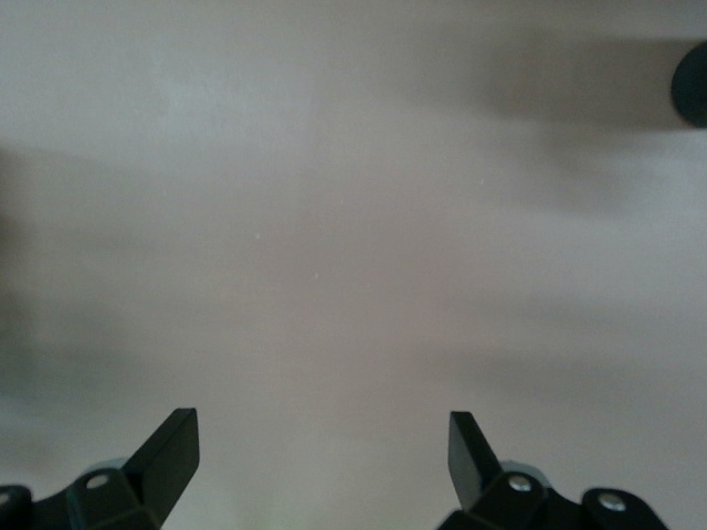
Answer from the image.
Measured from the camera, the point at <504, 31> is 0.479 meters away.
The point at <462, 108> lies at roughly 0.499 meters from the camera.
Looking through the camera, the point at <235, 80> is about 0.511 meters away.
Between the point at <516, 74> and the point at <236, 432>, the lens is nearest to the point at <516, 74>.
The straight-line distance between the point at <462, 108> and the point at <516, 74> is 0.070 meters.
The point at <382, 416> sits 0.584 meters from the camera.
